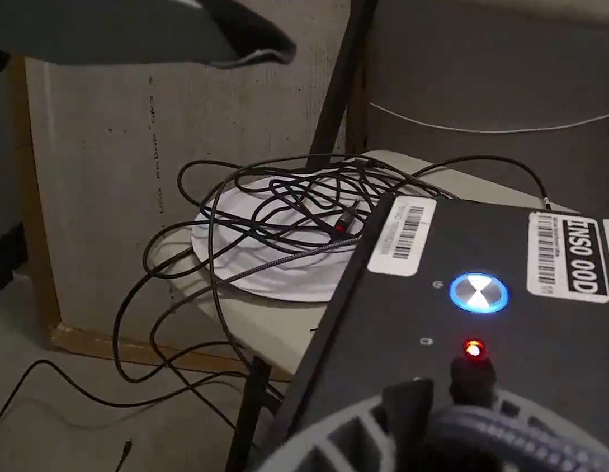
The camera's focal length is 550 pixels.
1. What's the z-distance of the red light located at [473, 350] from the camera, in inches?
Somewhere near 5.4 in.
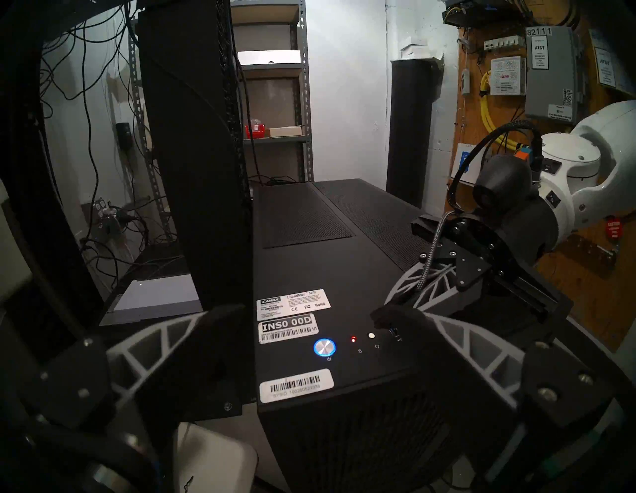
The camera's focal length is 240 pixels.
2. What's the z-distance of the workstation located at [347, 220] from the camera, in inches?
Somewhere near 17.1 in.
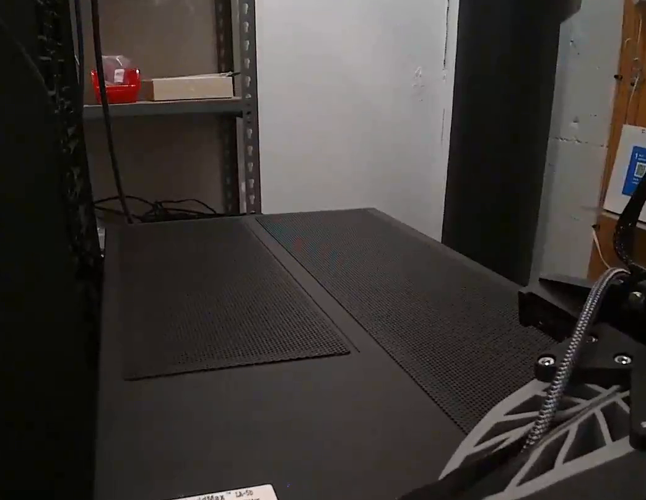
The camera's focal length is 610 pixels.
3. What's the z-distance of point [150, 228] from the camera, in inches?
Somewhere near 26.8 in.
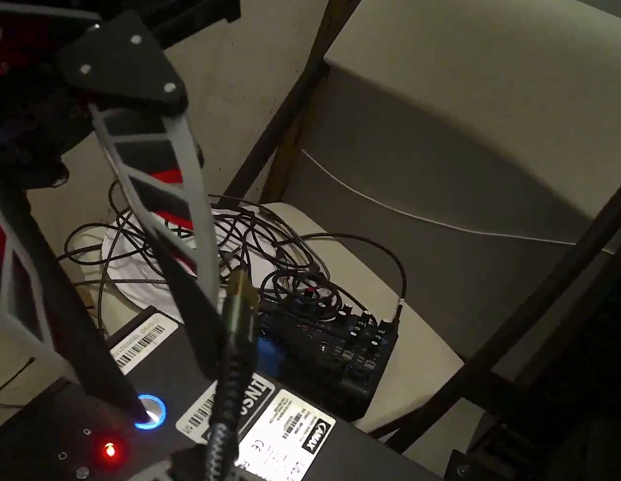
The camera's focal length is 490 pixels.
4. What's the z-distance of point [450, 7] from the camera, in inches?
Somewhere near 26.4 in.
